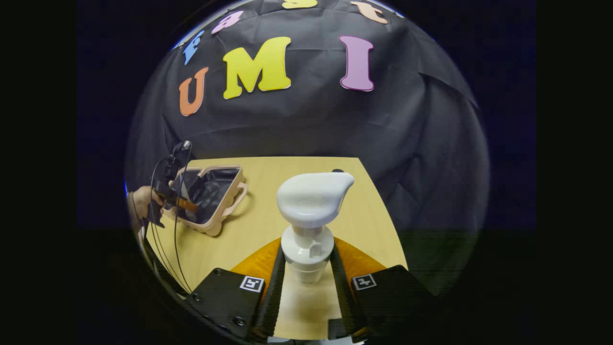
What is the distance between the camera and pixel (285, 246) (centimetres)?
Its depth is about 11.9 centimetres.
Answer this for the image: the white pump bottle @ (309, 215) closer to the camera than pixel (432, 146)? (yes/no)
yes
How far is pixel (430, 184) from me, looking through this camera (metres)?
It's about 0.780 metres away.
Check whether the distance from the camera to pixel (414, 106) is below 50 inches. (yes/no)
yes
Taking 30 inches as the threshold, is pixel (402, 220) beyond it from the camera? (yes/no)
yes
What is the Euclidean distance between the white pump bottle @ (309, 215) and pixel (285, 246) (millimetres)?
Roughly 52 millimetres.
